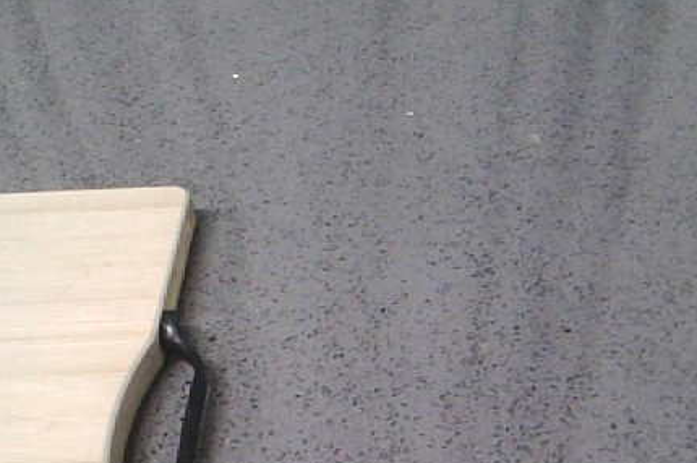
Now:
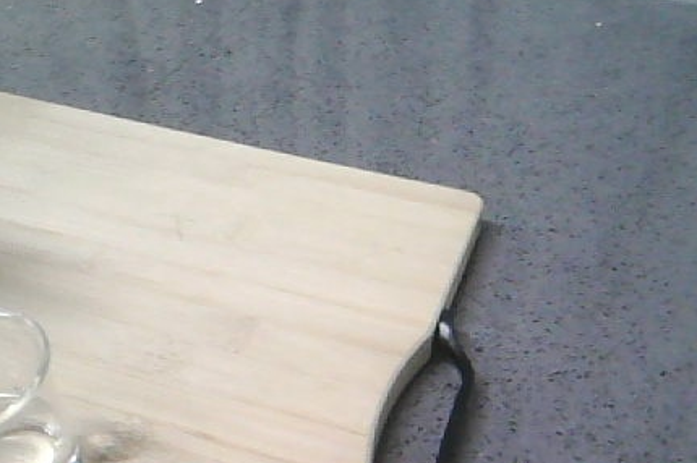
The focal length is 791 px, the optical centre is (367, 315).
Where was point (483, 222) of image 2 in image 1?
[197, 212]
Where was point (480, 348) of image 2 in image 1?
[213, 337]
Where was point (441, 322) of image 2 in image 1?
[165, 325]
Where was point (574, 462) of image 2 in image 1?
[314, 418]
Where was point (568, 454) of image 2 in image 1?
[307, 413]
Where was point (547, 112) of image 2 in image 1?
[245, 86]
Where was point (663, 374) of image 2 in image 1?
[383, 311]
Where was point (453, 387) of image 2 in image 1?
[191, 384]
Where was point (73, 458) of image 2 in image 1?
out of view
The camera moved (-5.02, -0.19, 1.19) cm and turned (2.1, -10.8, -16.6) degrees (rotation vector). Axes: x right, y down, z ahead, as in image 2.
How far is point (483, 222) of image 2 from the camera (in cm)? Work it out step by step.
Same point in image 1: (197, 212)
Lens distortion: small
With the camera's turn undone = (197, 212) rotated by (-2.1, 10.8, 16.6) degrees = (378, 221)
Parallax in x = 378 - 483 = -105 px
Pixels from centre = 378 - 367 = 11 px
Depth = (focal length * move right - pixels from centre * move ahead) / parallax = (791 * (-5.02) - 11 * 1.19) / (-105) = (-3970.82 - 13.09) / (-105) = -3983.91 / (-105) = 37.9 cm
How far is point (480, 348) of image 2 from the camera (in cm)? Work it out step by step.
Same point in image 1: (213, 337)
Lens distortion: small
With the camera's turn undone = (213, 337) rotated by (-2.1, 10.8, 16.6) degrees = (358, 342)
Parallax in x = 358 - 480 = -122 px
Pixels from centre = 358 - 367 = -9 px
Depth = (focal length * move right - pixels from centre * move ahead) / parallax = (791 * (-5.02) - (-9) * 1.19) / (-122) = (-3970.82 - (-10.71)) / (-122) = -3960.11 / (-122) = 32.5 cm
